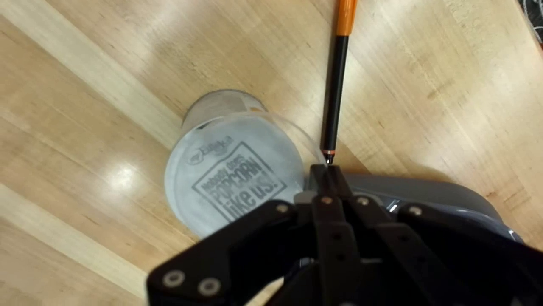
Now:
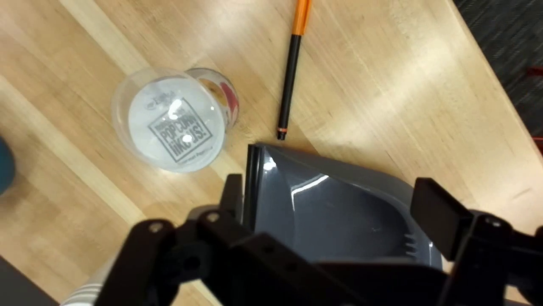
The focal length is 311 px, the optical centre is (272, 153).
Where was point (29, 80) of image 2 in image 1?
out of view
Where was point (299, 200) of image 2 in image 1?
hidden
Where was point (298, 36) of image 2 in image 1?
[345, 37]
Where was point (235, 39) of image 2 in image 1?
[264, 48]
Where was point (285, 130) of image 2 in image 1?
[333, 152]
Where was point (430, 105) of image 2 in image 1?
[485, 99]
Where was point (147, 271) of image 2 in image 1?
on the gripper
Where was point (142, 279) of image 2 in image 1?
on the gripper
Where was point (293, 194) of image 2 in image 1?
hidden
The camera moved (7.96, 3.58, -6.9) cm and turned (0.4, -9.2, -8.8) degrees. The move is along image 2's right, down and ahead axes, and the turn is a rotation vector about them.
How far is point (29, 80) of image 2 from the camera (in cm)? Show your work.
Same point in image 1: out of view, so can't triangulate
Depth by eye: about 32.6 cm
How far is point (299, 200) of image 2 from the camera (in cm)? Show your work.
Same point in image 1: hidden, so can't triangulate
Depth by eye: about 34.7 cm
